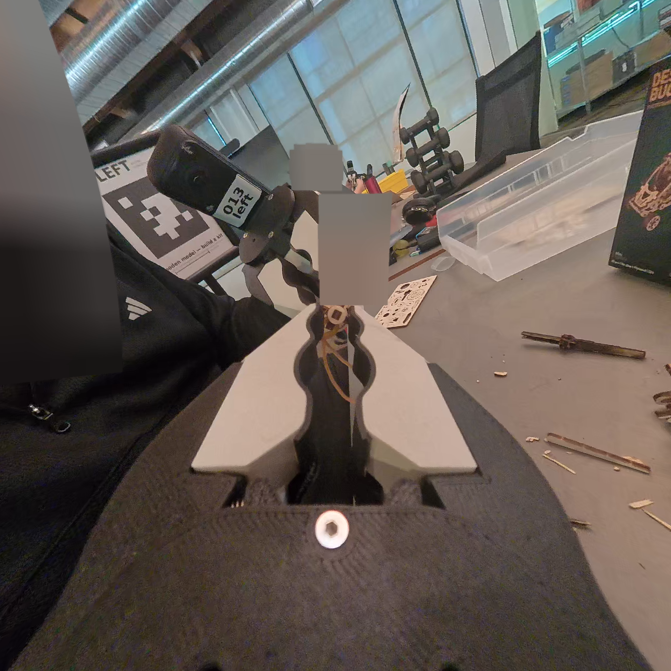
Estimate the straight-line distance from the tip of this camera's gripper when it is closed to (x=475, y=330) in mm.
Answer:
282

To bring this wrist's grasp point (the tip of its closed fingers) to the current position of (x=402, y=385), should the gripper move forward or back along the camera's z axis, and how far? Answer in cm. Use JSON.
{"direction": "back", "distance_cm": 6.7}

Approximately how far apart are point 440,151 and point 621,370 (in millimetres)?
1136

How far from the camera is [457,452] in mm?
67

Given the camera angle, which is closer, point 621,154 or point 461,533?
point 461,533

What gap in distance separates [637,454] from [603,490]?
3.5 centimetres

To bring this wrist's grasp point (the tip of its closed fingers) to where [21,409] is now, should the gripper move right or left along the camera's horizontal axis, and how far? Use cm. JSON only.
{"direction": "left", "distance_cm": 18.6}

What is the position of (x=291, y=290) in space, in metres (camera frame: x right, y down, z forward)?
(-0.030, -0.031, 0.195)

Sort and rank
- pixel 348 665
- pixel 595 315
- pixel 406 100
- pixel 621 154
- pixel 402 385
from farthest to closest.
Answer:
pixel 406 100, pixel 621 154, pixel 595 315, pixel 402 385, pixel 348 665

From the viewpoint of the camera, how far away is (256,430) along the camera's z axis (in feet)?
0.235

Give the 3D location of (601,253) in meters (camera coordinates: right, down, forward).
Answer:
(0.341, -0.105, 0.362)

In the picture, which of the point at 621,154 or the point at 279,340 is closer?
the point at 279,340

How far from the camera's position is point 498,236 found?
393 millimetres

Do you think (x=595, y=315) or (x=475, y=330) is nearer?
(x=595, y=315)

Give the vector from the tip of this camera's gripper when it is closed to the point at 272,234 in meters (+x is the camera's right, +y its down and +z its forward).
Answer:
(-0.051, -0.066, 0.072)

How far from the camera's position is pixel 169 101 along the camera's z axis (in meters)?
3.580

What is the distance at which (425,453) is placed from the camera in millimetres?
67

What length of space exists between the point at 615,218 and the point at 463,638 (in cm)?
53.9

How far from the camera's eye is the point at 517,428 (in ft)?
0.780

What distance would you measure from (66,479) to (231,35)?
214.50 inches

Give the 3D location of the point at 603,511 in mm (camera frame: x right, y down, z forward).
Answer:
(162, 106, 170)

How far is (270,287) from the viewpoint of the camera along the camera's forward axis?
213 mm

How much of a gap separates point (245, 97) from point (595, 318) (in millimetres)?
5551

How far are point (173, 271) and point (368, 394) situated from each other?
72.3 centimetres

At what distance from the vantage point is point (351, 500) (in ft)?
0.889

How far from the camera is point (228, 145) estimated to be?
3225mm

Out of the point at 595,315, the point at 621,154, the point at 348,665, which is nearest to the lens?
the point at 348,665
